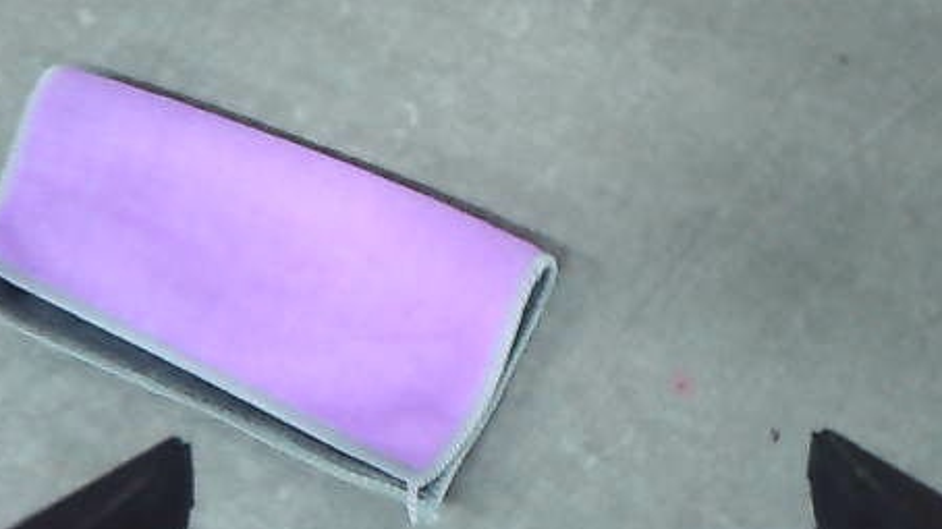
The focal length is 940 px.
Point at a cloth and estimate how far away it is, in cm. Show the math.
Pixel: (268, 268)
Endpoints: (189, 406), (314, 148)
Size in pixels = sqrt((314 - 189)^2 + (406 - 148)^2) = 287 px
Actual size: about 11.7 cm
Depth = focal length * actual size / size in pixels = 940 * 11.7 / 287 = 38.3 cm
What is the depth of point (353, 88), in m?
0.413
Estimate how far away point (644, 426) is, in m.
0.353
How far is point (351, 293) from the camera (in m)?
0.384
